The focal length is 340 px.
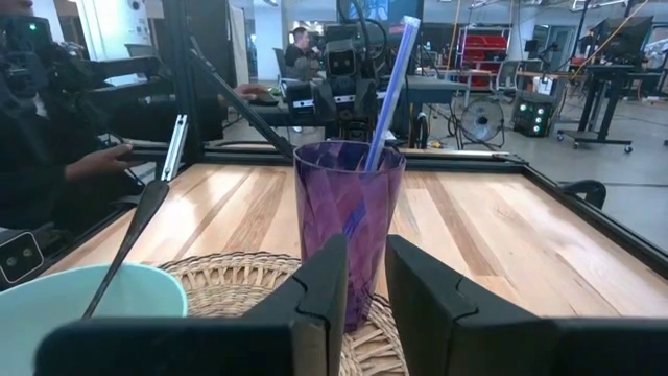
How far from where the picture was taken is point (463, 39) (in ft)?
15.69

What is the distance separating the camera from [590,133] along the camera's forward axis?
13.570 ft

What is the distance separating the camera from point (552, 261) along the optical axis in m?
0.42

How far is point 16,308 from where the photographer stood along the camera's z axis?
243 millimetres

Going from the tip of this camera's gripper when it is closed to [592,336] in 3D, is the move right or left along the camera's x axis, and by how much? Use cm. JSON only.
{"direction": "right", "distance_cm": 1.6}

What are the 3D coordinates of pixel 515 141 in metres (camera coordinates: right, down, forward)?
(2.297, -0.610, 4.278)

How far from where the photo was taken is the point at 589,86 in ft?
13.03

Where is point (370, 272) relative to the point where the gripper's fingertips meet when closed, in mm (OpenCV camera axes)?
(19, 50, 173)

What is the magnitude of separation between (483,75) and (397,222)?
5.14 metres

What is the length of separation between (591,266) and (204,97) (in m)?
0.75

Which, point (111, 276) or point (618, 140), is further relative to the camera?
point (618, 140)

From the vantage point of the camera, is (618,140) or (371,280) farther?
(618,140)

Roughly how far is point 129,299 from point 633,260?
56.8 cm

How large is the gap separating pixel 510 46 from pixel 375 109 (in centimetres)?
524.4

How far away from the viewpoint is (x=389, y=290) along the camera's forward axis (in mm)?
98

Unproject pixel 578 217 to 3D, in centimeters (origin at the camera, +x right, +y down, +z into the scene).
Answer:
(39.2, 4.5, 53.8)

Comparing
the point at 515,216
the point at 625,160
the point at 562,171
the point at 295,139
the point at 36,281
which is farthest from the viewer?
the point at 625,160

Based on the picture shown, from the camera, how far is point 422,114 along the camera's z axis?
1.50 metres

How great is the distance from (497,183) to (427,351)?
0.69 metres

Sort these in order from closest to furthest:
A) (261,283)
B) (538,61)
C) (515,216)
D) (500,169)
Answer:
1. (261,283)
2. (515,216)
3. (500,169)
4. (538,61)

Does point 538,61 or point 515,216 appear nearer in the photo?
point 515,216

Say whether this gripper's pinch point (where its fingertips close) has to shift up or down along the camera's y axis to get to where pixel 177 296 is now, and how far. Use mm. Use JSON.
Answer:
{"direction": "down", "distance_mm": 61}

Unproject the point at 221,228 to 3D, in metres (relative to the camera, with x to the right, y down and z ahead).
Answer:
(-0.162, 0.056, 0.487)

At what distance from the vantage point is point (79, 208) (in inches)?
21.98

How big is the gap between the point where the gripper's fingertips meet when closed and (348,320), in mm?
217

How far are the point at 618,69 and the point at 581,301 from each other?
14.945 feet

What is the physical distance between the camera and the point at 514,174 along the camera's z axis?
730 millimetres
